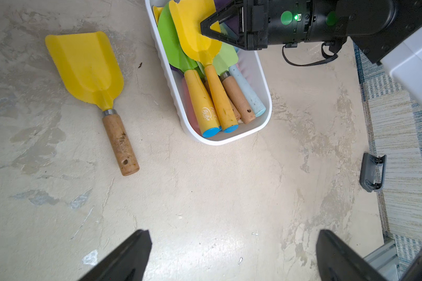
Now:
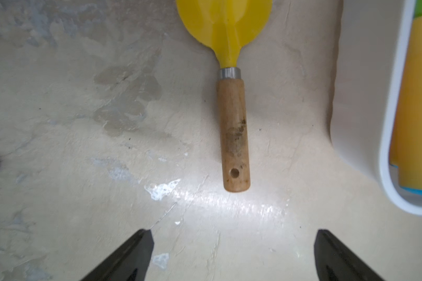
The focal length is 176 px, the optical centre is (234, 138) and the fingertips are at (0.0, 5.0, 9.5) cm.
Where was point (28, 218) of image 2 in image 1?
out of view
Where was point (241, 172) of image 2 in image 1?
[129, 160]
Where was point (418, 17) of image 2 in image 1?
[188, 70]
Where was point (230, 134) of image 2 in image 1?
[116, 142]
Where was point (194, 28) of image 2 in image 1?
[80, 95]
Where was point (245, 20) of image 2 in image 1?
[112, 86]
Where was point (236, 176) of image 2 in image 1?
[126, 163]
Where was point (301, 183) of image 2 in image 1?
[180, 163]
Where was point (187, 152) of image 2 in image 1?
[93, 167]
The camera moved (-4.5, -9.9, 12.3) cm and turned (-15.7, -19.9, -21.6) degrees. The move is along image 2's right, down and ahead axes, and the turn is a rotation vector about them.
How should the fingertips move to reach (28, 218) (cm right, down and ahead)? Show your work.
In image 1: out of view, so can't triangulate
Estimated depth ≈ 14.3 cm
Right of the camera ≈ -16.8 cm
Down from the camera ≈ 6.1 cm
Offset = (right, down, depth) − fingertips = (-16.8, 6.1, 14.3) − (0.0, 5.0, 9.5) = (-16.8, 1.1, 4.8) cm
Between the fingers? no
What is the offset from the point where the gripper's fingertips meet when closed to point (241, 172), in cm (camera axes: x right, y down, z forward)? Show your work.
In image 1: (129, 160)
Lens distortion: small
Corrected for the turn = (129, 160) rotated by (15.7, 19.9, 21.6) degrees = (205, 87)
Shift in y = 87 − 172 = -85 px
Pixels from centre = 87 − 138 = -51 px
Depth = (focal length × move down − pixels from centre × move ahead) ÷ shift = (176 × (-9.9) − (-51) × 12.3) ÷ (-85) = (-1742.4 − (-627.3)) ÷ (-85) = -1115.1 ÷ (-85) = 13.1 cm
Right of the camera ≈ 0.5 cm
Down from the camera ≈ 2.3 cm
Offset = (right, down, depth) − fingertips = (0.5, 2.3, 13.1) − (0.0, 5.0, 9.5) = (0.5, -2.7, 3.6) cm
Between the fingers? no
